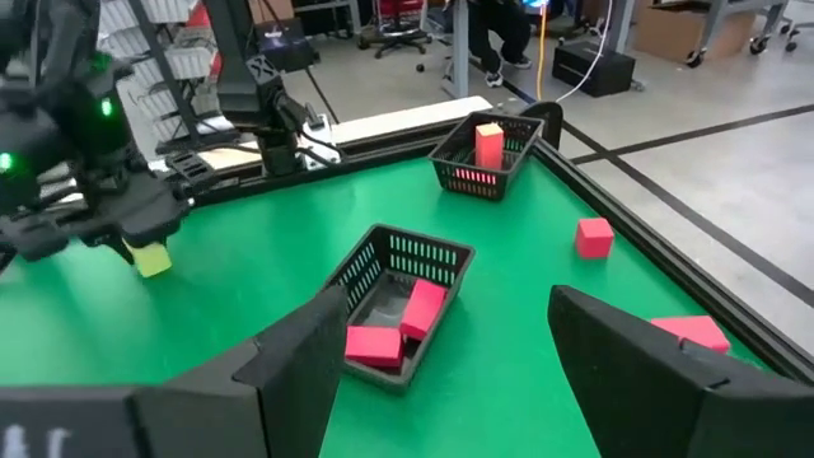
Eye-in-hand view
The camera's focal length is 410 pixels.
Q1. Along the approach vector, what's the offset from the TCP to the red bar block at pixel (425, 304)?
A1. ~234 mm

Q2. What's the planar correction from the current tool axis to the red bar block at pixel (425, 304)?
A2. 4 mm to the right, 141 mm down

